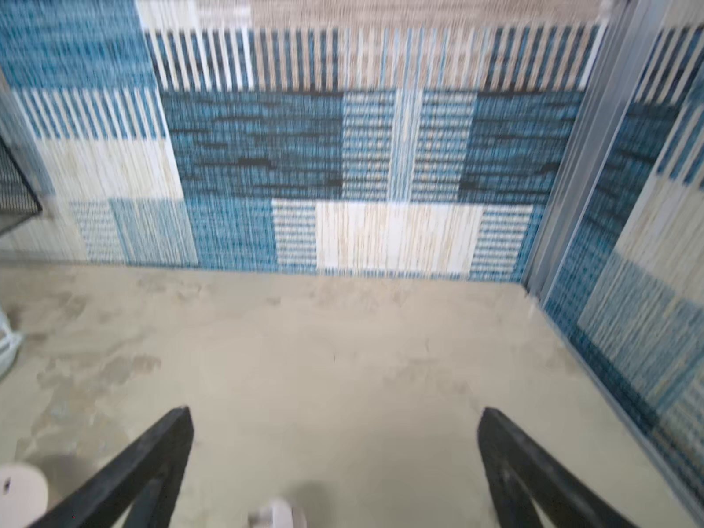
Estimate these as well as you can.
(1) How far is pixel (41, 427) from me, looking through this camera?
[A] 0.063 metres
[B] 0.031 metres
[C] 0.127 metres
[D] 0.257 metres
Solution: D
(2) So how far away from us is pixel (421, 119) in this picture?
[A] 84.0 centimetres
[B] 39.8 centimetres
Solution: B
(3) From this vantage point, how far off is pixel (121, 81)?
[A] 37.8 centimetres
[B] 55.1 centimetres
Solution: A
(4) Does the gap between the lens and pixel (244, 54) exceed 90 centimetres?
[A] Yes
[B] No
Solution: B
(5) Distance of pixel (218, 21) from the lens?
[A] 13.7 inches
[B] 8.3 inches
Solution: A
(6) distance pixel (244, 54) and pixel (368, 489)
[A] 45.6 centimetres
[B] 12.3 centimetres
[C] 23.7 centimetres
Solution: A
